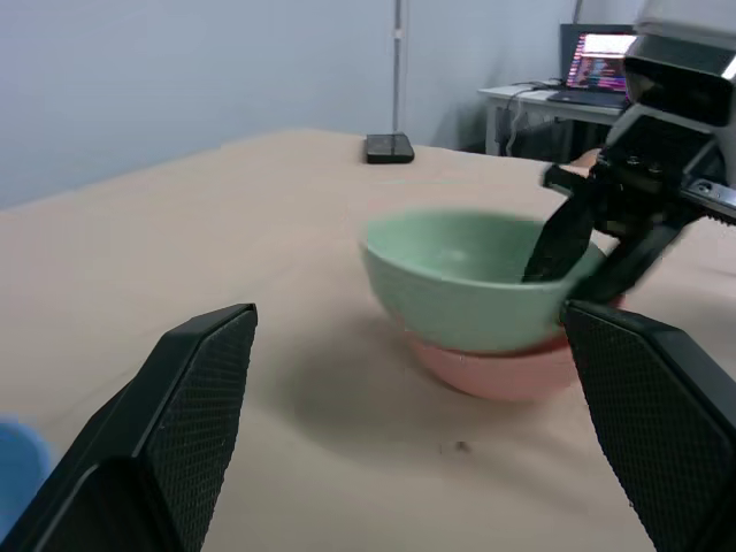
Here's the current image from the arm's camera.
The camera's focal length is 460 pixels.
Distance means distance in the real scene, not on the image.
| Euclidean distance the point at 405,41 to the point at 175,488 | 126 centimeters. |
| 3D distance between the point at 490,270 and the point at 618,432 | 23 centimeters. |
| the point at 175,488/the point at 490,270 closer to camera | The point at 175,488. |
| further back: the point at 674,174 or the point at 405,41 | The point at 405,41. |
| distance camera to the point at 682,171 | 19 centimeters. |
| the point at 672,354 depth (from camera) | 7 centimeters. |
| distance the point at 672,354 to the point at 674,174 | 16 centimeters. |
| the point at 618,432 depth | 8 centimeters. |
